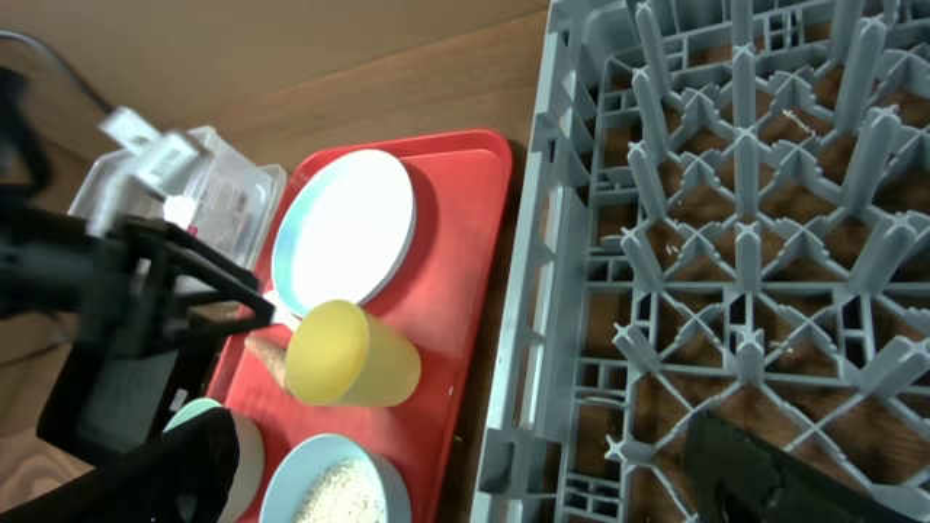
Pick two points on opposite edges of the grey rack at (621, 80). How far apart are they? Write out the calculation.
True size ≈ 20.8 cm
Edge pixels: (512, 260), (913, 260)
Size in the image = 913 − 512 = 401 px
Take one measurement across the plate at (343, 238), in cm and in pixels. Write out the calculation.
True size ≈ 18.1 cm
Edge pixels: (288, 307), (401, 165)
Size in the image = √((401 − 288)² + (307 − 165)²) = 181 px
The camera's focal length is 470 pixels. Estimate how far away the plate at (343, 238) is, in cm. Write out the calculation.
Distance from the camera = focal length × true size ÷ size in the image = 470 × 18.1 ÷ 181 = 47.0 cm
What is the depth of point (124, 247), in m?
0.260
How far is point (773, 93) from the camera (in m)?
0.312
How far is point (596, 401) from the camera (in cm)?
29.1
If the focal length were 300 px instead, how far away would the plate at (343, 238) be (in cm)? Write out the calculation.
Distance from the camera = focal length × true size ÷ size in the image = 300 × 18.1 ÷ 181 = 30.0 cm
